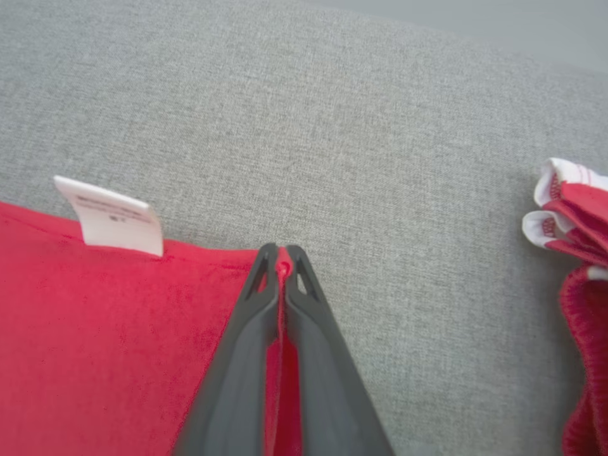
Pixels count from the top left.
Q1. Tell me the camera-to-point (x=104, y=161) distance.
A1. 13.7 centimetres.

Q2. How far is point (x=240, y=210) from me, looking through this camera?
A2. 14.0 centimetres.

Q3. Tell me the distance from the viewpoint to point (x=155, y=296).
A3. 12.0 centimetres.

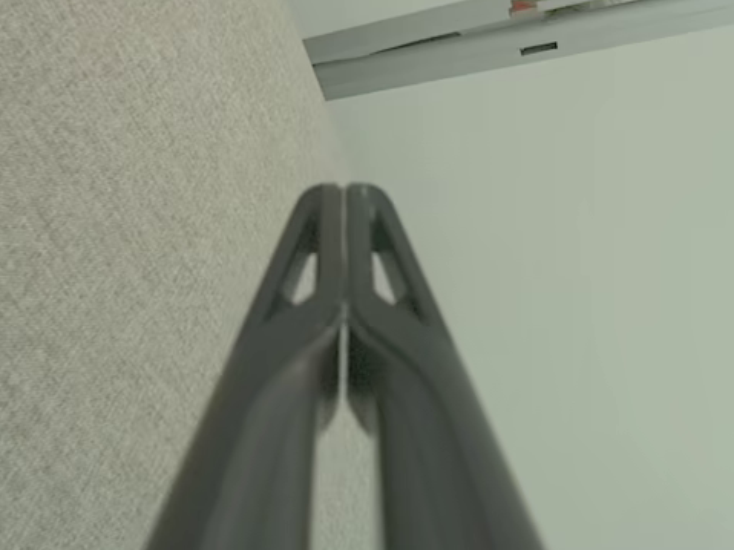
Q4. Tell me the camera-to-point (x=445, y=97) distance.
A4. 72.8 centimetres.

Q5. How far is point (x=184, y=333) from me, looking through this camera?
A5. 24.8 centimetres.

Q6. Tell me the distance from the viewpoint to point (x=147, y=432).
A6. 22.5 centimetres.

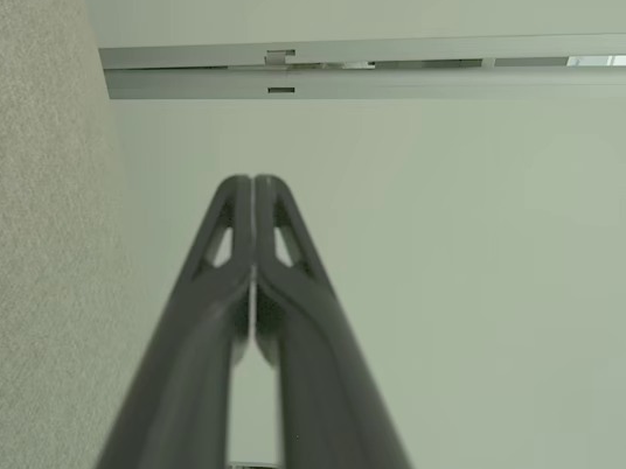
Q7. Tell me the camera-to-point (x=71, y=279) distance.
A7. 31.8 centimetres.

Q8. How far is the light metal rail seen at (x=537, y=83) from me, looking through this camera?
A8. 71.0 centimetres.

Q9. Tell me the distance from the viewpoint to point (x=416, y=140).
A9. 75.6 centimetres.

